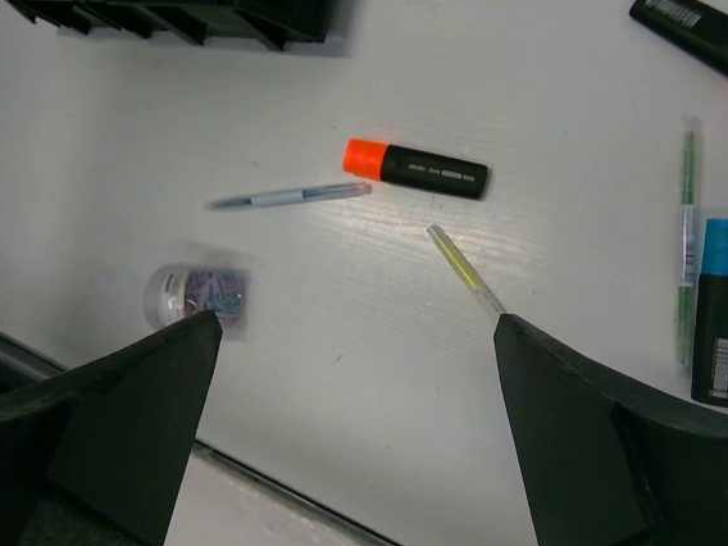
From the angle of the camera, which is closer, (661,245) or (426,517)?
(661,245)

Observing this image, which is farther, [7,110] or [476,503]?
[7,110]

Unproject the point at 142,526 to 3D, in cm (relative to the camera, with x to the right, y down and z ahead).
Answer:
(-4.6, 5.3, 10.6)

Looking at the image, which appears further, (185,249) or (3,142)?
(3,142)

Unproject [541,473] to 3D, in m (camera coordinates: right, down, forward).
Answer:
(0.038, 0.043, 0.109)

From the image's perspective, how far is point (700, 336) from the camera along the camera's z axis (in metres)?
0.278

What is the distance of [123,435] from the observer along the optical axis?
0.319ft

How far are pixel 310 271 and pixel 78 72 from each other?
0.356 meters

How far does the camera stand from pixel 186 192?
454 mm

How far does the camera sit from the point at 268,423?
0.406 m

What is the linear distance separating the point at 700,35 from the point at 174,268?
0.387 m

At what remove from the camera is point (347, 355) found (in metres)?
0.380

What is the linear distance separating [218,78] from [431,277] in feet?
0.872

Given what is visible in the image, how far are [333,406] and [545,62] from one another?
0.943 feet

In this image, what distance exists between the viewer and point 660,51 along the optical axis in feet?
0.990

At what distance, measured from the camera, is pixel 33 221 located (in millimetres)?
542

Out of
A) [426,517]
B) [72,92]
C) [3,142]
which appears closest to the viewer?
[426,517]

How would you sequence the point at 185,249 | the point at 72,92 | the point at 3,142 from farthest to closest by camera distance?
the point at 3,142, the point at 72,92, the point at 185,249

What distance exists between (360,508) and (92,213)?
0.379 metres

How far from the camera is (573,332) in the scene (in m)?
0.316

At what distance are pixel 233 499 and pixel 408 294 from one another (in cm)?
22.3

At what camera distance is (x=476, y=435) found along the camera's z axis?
338 mm

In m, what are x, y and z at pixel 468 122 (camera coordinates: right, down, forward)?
(0.074, -0.106, 0.350)
